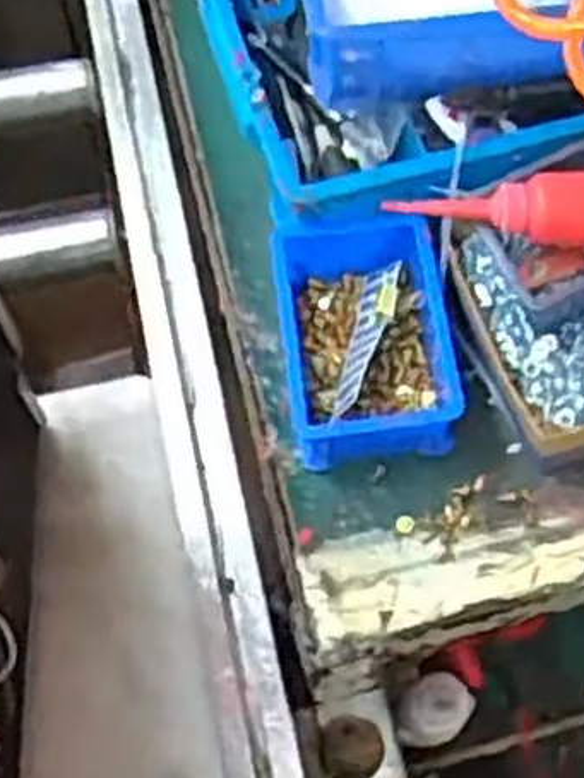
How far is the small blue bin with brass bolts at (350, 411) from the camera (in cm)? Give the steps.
Edge pixels: (356, 217), (385, 459)
True size ~ 14.8 cm
Apparent size = sqrt((385 - 356)**2 + (459 - 217)**2) = 244 px
Focal length ~ 1160 px
Distance from the camera = focal length * true size / apparent size = 1160 * 14.8 / 244 = 70.4 cm
